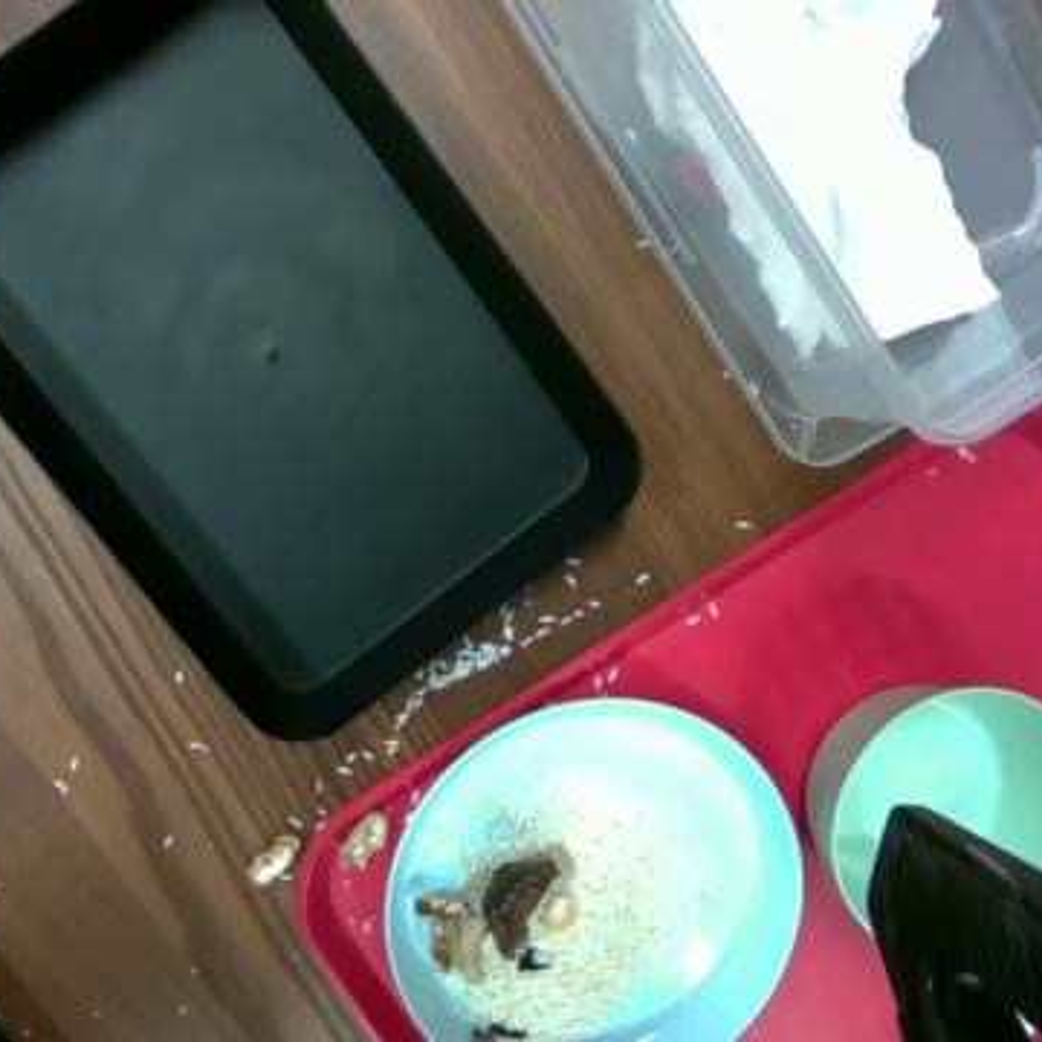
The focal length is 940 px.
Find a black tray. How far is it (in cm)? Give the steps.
Position in the image: (180, 244)
Endpoints: (52, 480), (450, 181)
Size in the image = √((450 − 52)² + (480 − 181)²) = 498 px
Real size ≈ 20.9 cm
Depth = focal length × real size / size in the image = 940 × 20.9 / 498 = 39.4 cm
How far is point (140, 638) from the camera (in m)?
0.40
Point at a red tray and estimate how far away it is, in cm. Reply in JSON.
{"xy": [965, 574], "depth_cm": 43.4}
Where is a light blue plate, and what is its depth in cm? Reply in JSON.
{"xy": [670, 765], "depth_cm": 42.2}
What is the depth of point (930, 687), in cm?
42.2
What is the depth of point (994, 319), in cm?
40.8
